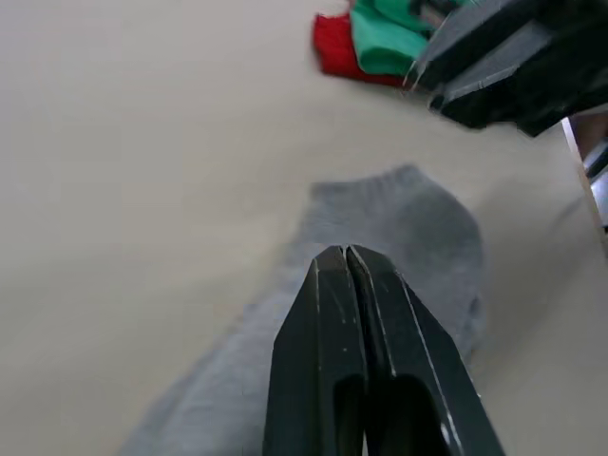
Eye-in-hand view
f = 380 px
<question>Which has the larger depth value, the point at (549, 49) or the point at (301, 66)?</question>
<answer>the point at (301, 66)</answer>
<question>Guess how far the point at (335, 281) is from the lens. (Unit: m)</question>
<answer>approximately 0.072 m</answer>
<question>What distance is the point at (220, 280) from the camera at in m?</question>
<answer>approximately 0.140 m</answer>
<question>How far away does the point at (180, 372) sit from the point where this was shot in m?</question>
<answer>approximately 0.112 m</answer>
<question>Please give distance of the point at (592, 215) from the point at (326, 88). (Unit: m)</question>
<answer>approximately 0.194 m</answer>
